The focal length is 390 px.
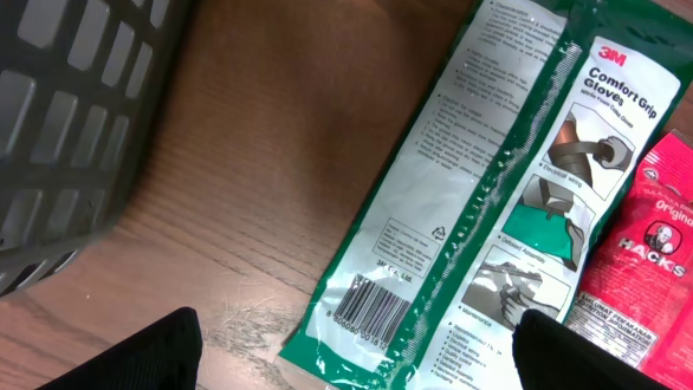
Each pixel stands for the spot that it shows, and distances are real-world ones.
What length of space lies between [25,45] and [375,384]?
221mm

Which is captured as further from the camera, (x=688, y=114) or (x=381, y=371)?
(x=688, y=114)

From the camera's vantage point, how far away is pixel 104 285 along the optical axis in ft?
0.772

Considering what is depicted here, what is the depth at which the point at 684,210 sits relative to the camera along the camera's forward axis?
0.212m

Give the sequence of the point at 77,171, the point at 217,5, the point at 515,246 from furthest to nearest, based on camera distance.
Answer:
the point at 217,5 → the point at 515,246 → the point at 77,171

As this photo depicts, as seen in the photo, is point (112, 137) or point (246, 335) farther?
point (246, 335)

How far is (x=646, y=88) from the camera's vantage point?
0.223 metres

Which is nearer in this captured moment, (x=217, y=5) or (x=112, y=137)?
(x=112, y=137)

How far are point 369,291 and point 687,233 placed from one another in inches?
7.11

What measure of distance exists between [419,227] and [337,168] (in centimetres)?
6.1

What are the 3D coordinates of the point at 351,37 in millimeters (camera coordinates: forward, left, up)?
(241, -3, 99)

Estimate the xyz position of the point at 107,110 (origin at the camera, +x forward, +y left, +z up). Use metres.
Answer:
(0.170, 0.105, 0.037)

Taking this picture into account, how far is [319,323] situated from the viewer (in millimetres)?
226

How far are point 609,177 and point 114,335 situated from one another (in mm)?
311

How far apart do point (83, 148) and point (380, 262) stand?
0.515ft

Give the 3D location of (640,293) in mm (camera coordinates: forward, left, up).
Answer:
(207, -163, -55)

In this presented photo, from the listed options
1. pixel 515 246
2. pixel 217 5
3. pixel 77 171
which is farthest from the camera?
pixel 217 5

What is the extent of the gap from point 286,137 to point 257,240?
0.066 metres

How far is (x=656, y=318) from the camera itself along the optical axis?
0.205 metres

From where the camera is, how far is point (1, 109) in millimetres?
116

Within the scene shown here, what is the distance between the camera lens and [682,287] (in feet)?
0.670

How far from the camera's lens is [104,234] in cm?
22.5

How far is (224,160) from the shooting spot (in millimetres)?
238
